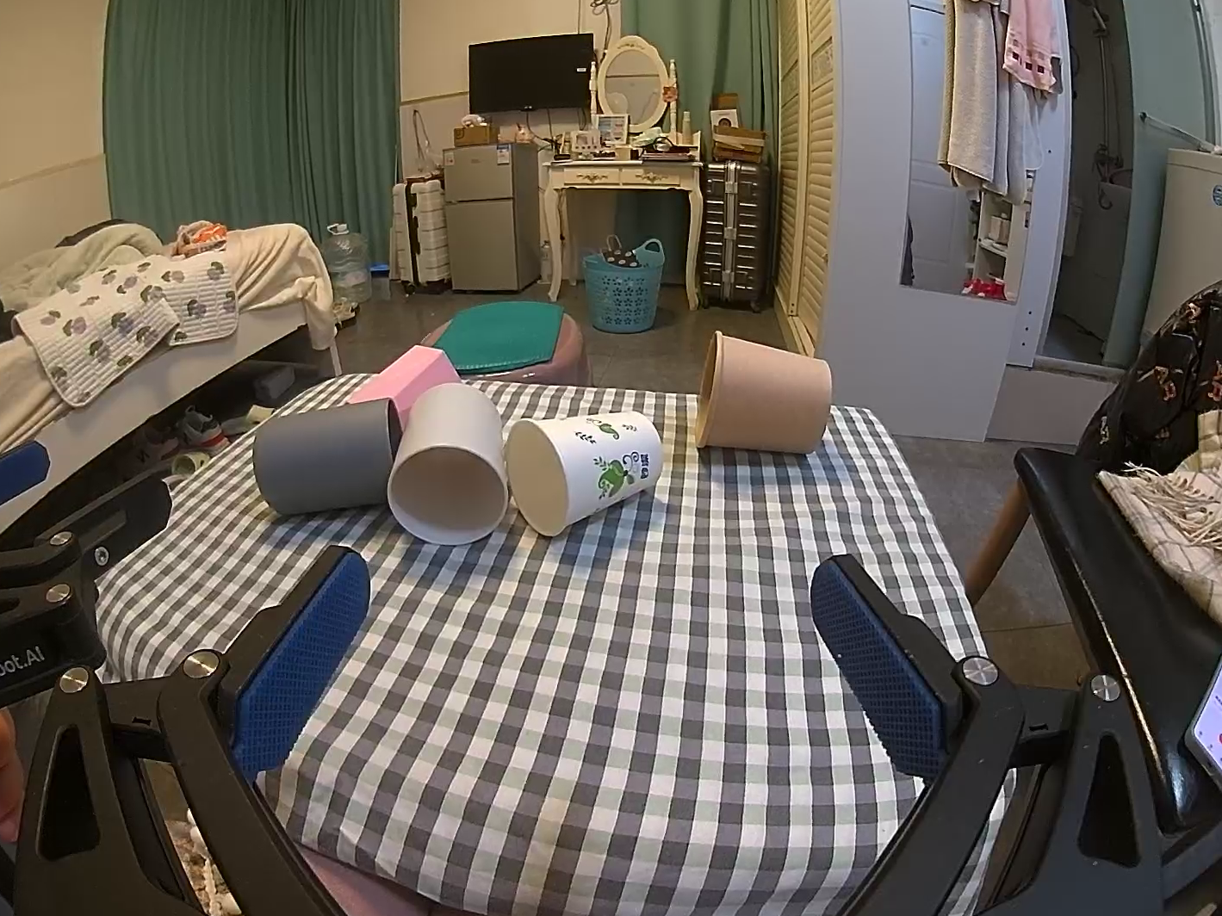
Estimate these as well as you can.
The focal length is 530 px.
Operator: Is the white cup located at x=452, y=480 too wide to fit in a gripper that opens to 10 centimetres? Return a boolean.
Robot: False
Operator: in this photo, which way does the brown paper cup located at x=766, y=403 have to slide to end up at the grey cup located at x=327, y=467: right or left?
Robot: Left
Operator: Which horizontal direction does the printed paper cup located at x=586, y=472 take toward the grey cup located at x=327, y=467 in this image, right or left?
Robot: Left
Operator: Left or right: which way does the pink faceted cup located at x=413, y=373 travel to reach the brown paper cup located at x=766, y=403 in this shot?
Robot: Right
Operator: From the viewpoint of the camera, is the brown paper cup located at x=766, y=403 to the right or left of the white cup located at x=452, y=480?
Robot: Right
